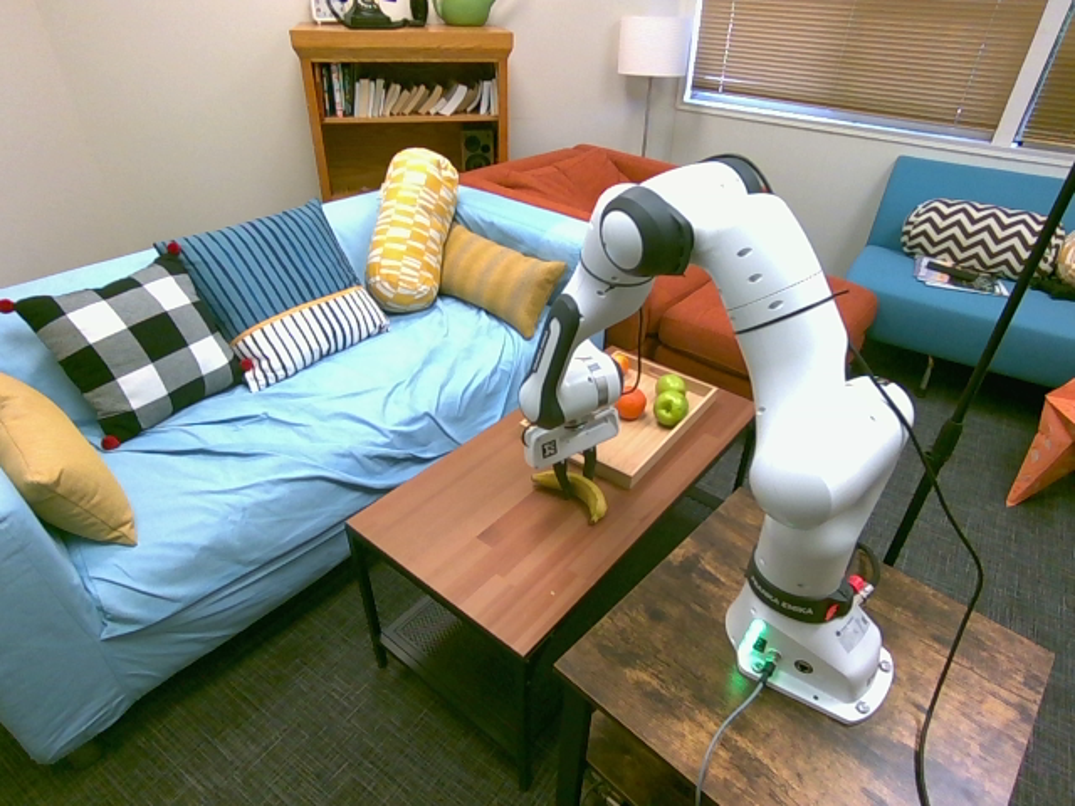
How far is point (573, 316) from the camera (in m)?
0.940
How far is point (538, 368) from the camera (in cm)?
103.4
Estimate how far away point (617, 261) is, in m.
0.878
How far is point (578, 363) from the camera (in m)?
1.096
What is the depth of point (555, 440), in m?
1.225
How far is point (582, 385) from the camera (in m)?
1.067
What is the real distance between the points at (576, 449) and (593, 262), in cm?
44.7
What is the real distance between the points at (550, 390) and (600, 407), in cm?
11.7
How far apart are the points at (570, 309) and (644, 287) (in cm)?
10.8
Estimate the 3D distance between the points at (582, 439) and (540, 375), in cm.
25.9
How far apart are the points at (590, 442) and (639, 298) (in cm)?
40.8
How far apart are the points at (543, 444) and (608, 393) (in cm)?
18.3
